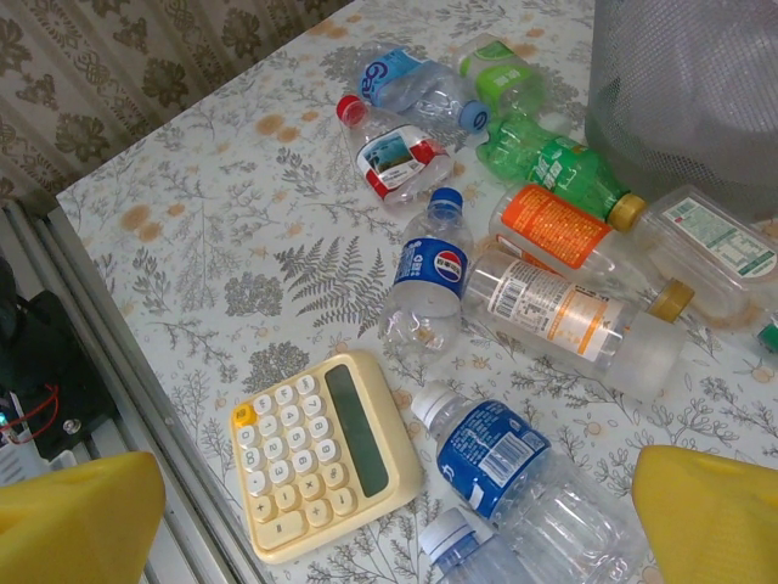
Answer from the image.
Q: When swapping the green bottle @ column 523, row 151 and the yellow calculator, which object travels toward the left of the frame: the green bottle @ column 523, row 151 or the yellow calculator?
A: The green bottle
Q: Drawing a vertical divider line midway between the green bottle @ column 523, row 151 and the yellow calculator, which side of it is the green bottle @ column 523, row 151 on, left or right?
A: Right
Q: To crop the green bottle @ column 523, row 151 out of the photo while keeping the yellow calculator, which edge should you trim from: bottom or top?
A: Top
